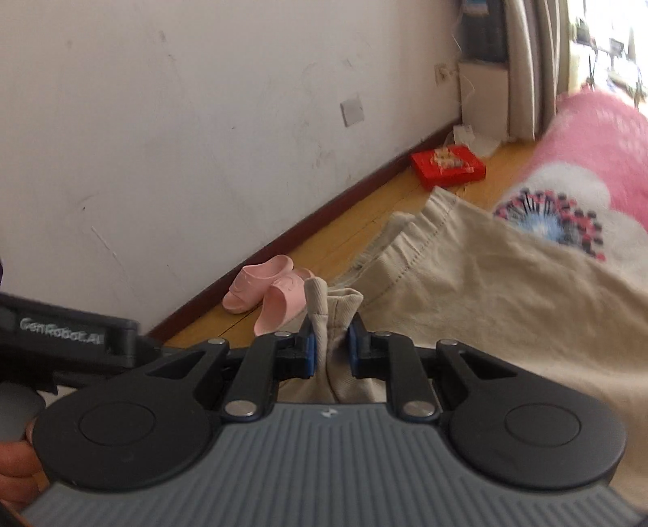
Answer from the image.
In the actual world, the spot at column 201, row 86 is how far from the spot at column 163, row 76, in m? 0.111 metres
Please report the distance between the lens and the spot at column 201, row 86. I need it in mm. 658 millimetres
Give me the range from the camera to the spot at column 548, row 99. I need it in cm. 116.4 centimetres
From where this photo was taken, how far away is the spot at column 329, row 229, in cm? 104.1 centimetres
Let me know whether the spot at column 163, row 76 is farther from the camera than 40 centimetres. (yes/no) Yes
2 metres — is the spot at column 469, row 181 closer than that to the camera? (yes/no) Yes
